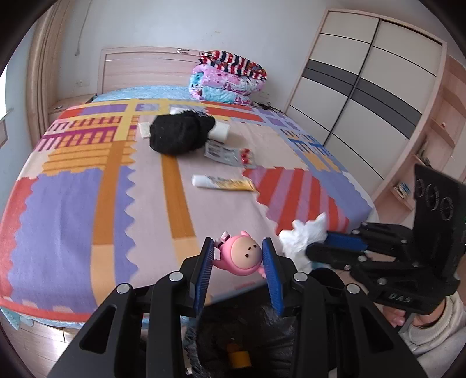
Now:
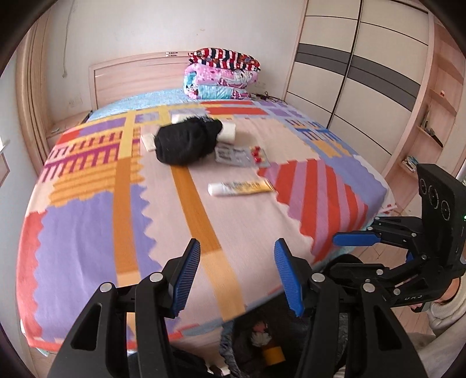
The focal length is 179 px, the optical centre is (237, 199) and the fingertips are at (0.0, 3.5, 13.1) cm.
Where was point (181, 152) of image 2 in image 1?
[173, 142]
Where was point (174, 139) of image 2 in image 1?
[168, 128]
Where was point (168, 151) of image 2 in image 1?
[160, 139]
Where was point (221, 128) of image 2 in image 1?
[214, 124]
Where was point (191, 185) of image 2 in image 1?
[177, 174]
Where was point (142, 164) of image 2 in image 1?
[135, 148]
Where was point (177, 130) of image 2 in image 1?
[173, 120]
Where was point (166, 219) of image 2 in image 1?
[147, 202]
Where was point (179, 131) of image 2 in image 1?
[174, 122]
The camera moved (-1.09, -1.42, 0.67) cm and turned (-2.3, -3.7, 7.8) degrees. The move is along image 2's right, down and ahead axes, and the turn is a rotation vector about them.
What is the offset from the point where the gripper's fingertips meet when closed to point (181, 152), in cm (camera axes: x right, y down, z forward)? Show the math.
Same point in image 1: (173, 142)
Lens distortion: small
Without the rotation = (173, 142) rotated by (2.3, 3.7, -7.8) degrees = (178, 144)
Shift in y = 144 - 152 = -8 px, too small to triangulate
Depth ≈ 22.4 cm
Right of the camera ≈ -7.4 cm
Down from the camera ≈ -6.2 cm
Offset = (right, down, depth) - fingertips = (-7.4, -6.2, 22.4) - (0.0, 3.5, 13.1) = (-7.4, -9.7, 9.3) cm
If I closed now, would that point be between the fingertips? no
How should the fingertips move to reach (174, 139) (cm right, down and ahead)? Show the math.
Same point in image 1: (168, 128)
Lens distortion: too large to triangulate
Depth ≈ 21.6 cm
Right of the camera ≈ -8.4 cm
Down from the camera ≈ -7.9 cm
Offset = (right, down, depth) - fingertips = (-8.4, -7.9, 21.6) - (0.0, 3.5, 13.1) = (-8.4, -11.4, 8.5) cm
If I closed now, would that point be between the fingertips? no
